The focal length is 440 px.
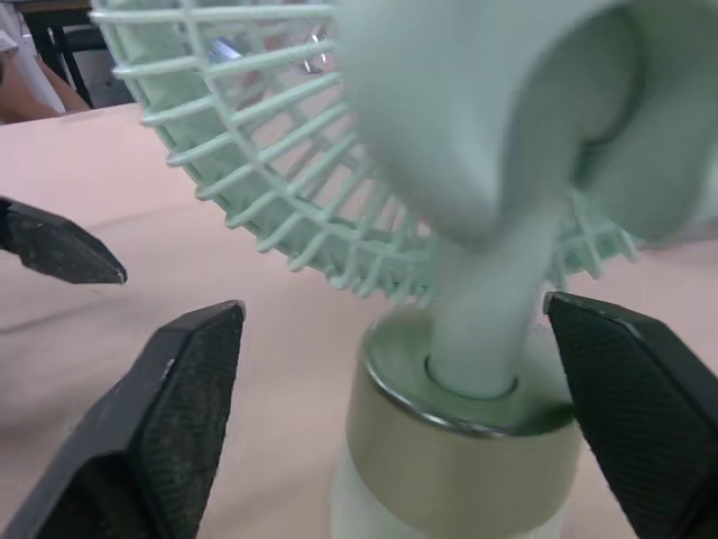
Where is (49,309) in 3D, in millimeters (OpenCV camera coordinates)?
(-184, 22, 256)

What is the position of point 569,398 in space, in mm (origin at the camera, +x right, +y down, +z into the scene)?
(45, 27, 94)

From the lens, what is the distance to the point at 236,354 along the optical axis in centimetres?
9.3

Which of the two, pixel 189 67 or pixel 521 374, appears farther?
pixel 521 374

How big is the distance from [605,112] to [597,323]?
0.120 feet

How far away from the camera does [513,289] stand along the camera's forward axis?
0.086 m

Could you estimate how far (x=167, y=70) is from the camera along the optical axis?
7.5 cm

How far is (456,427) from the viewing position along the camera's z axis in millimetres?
87

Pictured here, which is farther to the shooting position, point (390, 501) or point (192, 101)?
point (390, 501)

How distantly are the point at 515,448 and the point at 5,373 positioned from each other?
0.251m

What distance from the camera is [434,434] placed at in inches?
3.52

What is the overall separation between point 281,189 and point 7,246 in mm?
173

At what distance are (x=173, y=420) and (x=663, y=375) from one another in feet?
0.233

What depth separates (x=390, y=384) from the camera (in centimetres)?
9.8

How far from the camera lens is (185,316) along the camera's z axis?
0.082m

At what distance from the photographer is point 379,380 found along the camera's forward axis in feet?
0.326

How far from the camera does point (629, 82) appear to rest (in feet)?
0.213

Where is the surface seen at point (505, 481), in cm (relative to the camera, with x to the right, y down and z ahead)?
(3.0, 4.4, 9.1)

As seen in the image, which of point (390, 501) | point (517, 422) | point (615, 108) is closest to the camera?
point (615, 108)

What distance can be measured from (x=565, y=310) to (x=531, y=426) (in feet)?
0.081

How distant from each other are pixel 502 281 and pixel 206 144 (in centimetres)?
6.2

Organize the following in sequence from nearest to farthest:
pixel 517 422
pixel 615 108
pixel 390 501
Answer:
pixel 615 108, pixel 517 422, pixel 390 501
